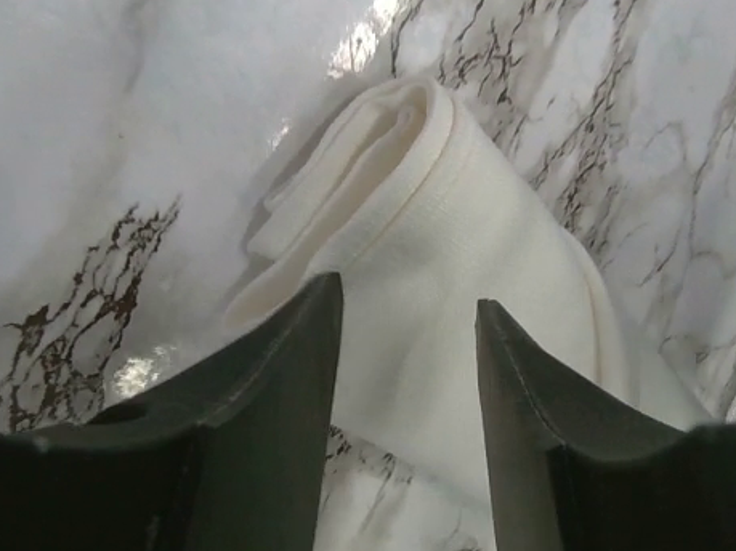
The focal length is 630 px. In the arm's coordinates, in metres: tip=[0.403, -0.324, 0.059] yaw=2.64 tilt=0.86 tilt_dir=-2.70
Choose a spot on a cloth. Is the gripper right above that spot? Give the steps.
Cloth: at (406, 202)
Going straight down, the gripper lands at: (370, 295)
Error right in the picture ~ 0.007 m
Error up in the picture ~ 0.024 m
Picture right, in the arm's axes = (cos(yaw), sin(yaw)) = (cos(2.64), sin(2.64)) = (-0.877, 0.481)
Picture up, in the arm's axes = (-sin(yaw), cos(yaw)) = (-0.481, -0.877)
Move = error right * picture right + error up * picture up = 0.007 * (-0.877, 0.481) + 0.024 * (-0.481, -0.877) = (-0.018, -0.018) m
New position = tip + move = (0.403, -0.324) + (-0.018, -0.018) = (0.385, -0.342) m
Length of the move = sqrt((-0.018)**2 + (-0.018)**2) = 0.025 m
Lined up (within 0.02 m)? 0.025 >= 0.02, so no
